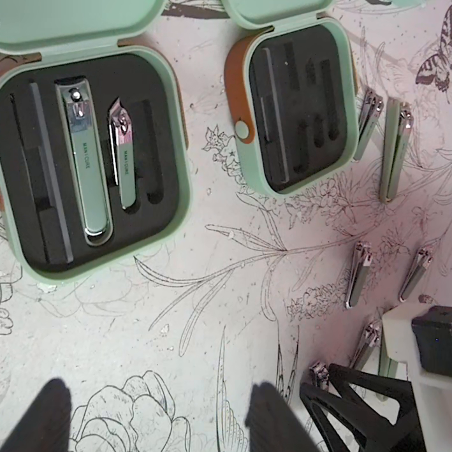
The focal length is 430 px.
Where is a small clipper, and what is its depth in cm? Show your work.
Location: (117, 116)
Opposite edges: (118, 99), (127, 209)
Span in the image = √((127 - 118)² + (209 - 99)²) = 110 px
Physical span ≈ 5.9 cm
Depth = focal length × physical span / span in the image = 430 × 5.9 / 110 = 23.1 cm
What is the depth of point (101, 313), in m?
0.257
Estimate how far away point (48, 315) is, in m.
0.241
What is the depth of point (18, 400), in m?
0.236
